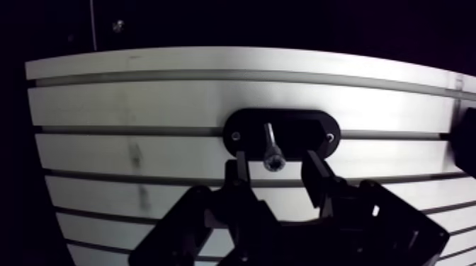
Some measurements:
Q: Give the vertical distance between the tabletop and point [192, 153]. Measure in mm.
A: 0
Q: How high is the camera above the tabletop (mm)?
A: 229
